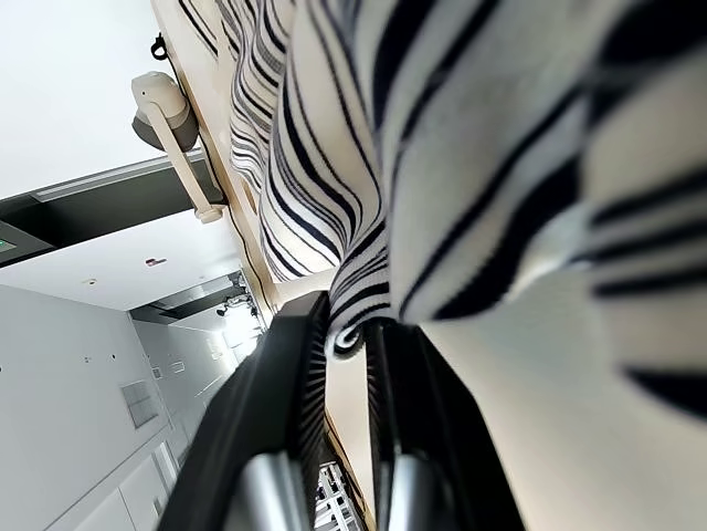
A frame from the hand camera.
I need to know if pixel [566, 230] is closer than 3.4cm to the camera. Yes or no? no
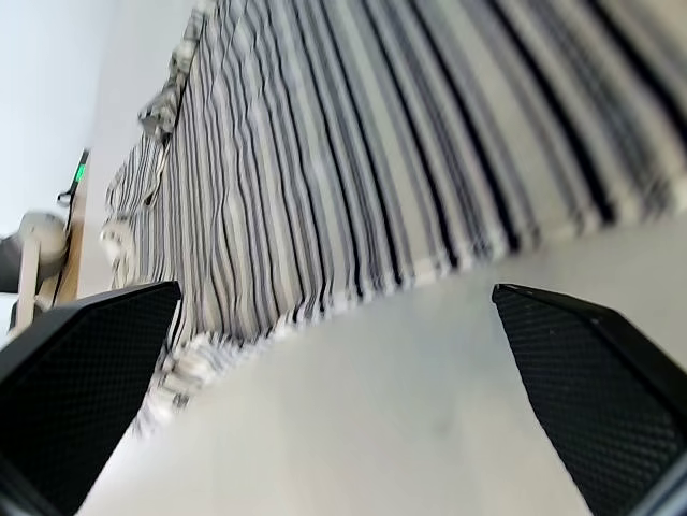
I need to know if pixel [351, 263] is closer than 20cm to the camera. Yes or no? yes
